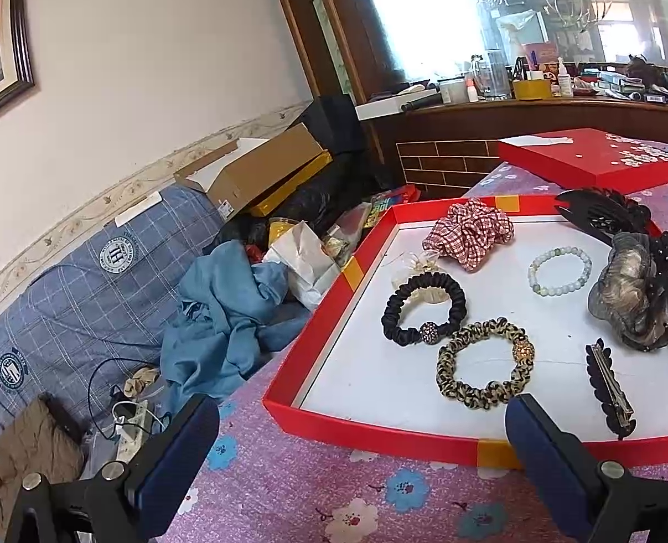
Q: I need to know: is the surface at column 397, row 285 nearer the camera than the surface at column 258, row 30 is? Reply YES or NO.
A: YES
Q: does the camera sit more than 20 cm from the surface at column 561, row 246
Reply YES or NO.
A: YES
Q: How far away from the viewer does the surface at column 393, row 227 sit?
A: 35.7 cm
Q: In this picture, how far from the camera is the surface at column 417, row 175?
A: 117.0 cm
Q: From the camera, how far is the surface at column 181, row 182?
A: 114.1 cm
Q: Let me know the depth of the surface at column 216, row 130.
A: 133.6 cm
